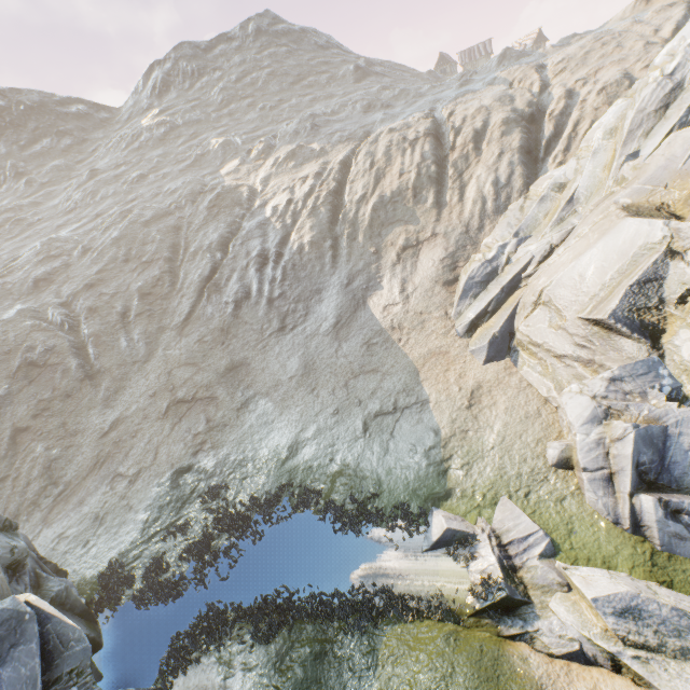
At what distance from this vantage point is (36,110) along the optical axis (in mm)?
75625

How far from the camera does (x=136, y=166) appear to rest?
57000mm

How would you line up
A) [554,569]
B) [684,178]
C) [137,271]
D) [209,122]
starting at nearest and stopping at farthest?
[554,569], [684,178], [137,271], [209,122]

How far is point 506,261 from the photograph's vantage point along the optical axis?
18.8 m

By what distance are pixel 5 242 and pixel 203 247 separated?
3605 cm

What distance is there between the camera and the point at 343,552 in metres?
11.9

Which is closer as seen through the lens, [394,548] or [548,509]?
[548,509]

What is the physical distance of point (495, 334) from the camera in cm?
1666

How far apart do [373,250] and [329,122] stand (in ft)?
113

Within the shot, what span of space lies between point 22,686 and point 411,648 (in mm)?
8222

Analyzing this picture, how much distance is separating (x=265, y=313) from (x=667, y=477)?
74.2ft

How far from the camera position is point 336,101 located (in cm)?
5862

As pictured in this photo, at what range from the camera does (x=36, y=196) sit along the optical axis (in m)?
59.8

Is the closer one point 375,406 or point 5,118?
point 375,406

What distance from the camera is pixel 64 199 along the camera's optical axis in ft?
178

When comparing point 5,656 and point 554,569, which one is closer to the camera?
point 5,656

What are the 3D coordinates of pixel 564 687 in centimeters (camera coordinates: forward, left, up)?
(721, -459, -716)

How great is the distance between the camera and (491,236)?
21891 mm

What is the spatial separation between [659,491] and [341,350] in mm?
15061

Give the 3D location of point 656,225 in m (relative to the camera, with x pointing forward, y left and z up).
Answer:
(12.16, -10.96, 4.20)

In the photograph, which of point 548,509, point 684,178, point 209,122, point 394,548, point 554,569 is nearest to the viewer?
point 554,569

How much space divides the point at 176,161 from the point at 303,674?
6568cm

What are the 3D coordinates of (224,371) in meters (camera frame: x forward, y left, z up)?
(23.06, 8.04, -1.77)
